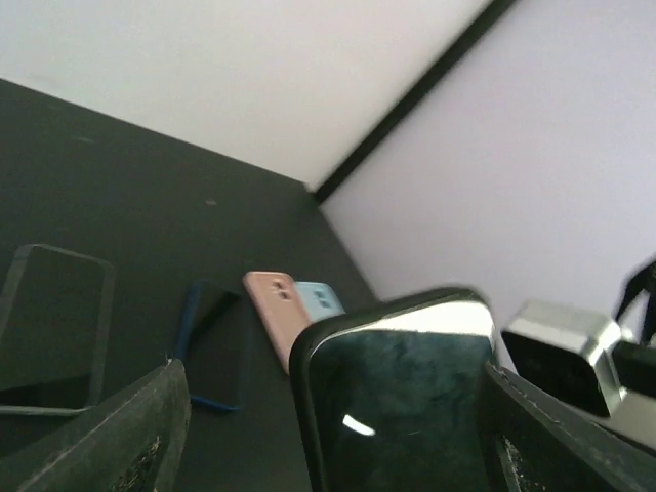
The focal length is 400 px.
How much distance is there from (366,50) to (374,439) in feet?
2.291

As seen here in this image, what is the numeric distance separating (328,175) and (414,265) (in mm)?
289

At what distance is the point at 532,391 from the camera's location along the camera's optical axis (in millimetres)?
78

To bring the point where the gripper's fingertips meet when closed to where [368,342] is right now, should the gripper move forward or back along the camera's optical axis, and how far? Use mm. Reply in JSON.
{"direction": "forward", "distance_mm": 25}

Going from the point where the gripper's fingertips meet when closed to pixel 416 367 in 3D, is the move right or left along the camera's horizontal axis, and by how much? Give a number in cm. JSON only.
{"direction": "right", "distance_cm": 2.7}

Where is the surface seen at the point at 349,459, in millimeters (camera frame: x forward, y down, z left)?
(117, 61, -6)

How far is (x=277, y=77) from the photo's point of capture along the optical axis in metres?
0.651

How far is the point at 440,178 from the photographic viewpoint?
778 millimetres

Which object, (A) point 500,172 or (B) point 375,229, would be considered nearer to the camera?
(A) point 500,172

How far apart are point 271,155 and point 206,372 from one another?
0.499 metres

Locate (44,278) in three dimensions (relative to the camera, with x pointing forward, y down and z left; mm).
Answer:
(335, 25, 239)

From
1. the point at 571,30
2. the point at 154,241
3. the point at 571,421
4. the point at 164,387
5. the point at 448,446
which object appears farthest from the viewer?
the point at 571,30

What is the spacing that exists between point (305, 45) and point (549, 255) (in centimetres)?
51.6

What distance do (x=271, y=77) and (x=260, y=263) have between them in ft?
1.003

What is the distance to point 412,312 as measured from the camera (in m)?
0.127

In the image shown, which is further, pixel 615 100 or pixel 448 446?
pixel 615 100

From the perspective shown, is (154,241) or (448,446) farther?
(154,241)

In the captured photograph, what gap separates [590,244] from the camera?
62.0 cm

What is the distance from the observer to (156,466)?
86mm

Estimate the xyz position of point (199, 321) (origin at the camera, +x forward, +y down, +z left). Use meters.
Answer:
(0.424, 0.076, 0.137)

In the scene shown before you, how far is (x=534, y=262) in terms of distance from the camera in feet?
2.182

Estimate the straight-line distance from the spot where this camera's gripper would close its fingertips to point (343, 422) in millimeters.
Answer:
27

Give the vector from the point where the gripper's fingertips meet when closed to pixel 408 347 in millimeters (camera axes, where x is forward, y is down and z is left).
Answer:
(29, -2, -24)

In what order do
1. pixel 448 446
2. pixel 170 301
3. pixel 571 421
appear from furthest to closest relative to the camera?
1. pixel 170 301
2. pixel 448 446
3. pixel 571 421

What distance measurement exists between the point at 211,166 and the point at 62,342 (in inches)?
16.08

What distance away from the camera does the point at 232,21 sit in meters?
0.545

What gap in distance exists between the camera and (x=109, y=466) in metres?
0.069
